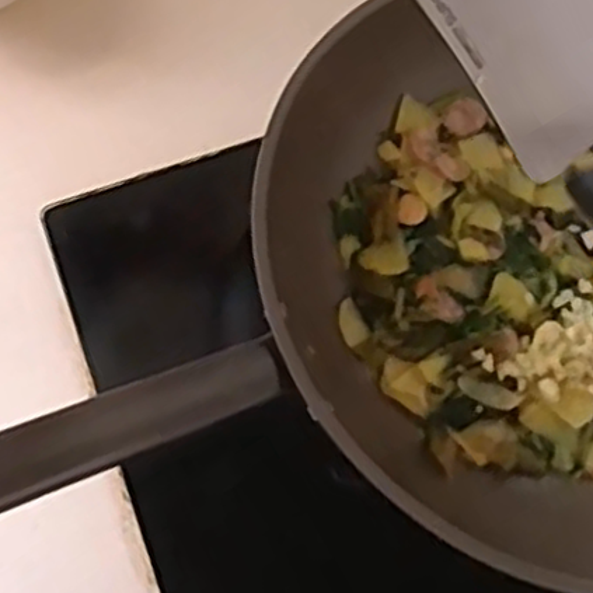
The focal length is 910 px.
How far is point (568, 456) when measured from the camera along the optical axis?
53.4cm

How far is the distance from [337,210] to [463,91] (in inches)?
4.47

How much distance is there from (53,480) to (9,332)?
0.617ft

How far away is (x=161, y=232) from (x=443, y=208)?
1.412 feet

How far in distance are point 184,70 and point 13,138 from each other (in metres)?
0.135

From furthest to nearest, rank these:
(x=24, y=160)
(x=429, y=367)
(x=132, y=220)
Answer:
(x=132, y=220)
(x=24, y=160)
(x=429, y=367)

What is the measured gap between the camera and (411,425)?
524 millimetres

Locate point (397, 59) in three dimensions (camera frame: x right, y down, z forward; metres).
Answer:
(0.062, -0.144, 0.546)

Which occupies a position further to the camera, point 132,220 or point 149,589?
point 132,220

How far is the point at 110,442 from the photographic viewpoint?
1.366 ft

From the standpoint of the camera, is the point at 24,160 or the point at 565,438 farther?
the point at 24,160

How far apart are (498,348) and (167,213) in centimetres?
47.3

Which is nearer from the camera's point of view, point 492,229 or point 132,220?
point 492,229

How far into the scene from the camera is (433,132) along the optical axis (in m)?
0.574

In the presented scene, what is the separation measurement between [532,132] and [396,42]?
13.2 cm

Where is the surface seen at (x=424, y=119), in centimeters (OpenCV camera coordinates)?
(8.0, -11.2, 57.2)

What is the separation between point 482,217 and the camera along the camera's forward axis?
0.562m

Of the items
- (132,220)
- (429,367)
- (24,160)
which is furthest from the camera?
(132,220)

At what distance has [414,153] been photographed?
0.568 m

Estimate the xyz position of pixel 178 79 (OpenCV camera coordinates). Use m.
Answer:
(-0.086, -0.159, 0.647)

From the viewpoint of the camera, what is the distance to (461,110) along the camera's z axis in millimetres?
575

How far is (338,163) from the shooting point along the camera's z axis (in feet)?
1.801

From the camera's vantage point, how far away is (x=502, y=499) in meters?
0.499
